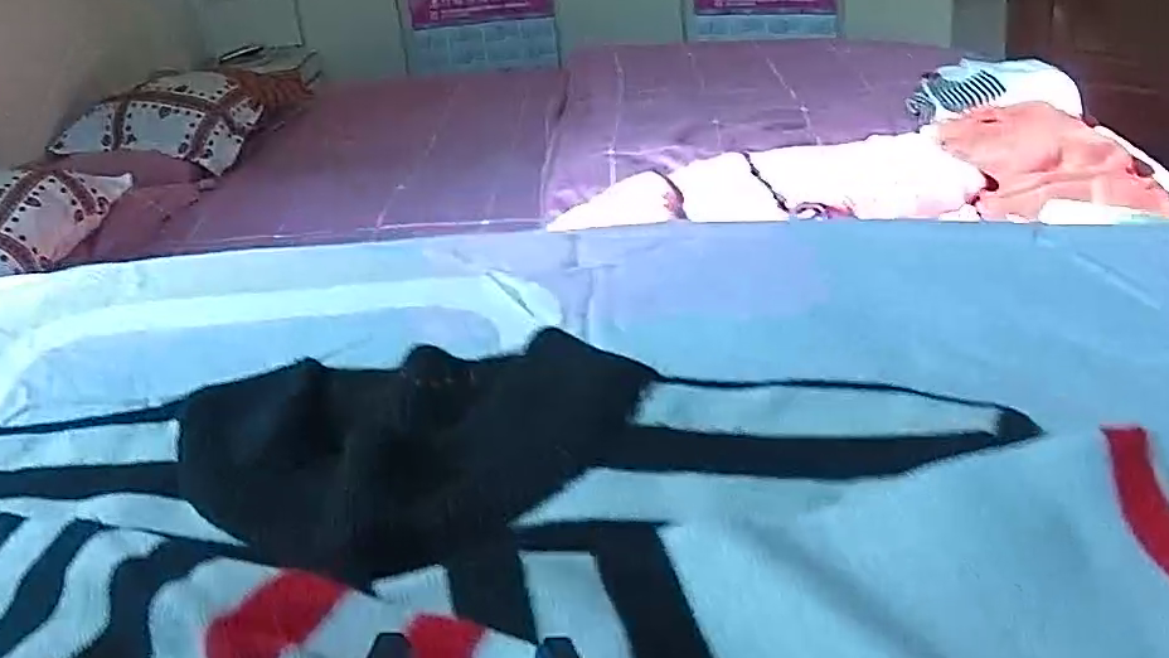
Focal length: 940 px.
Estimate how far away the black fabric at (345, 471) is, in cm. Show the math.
Actual size ≈ 13.2 cm
Endpoints: (182, 492), (609, 438)
Size in the image = √((609 - 182)² + (492 - 438)²) = 430 px
Depth = focal length · actual size / size in the image = 940 · 13.2 / 430 = 28.9 cm
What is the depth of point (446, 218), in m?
1.234
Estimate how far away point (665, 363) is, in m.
0.303
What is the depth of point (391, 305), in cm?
36.5
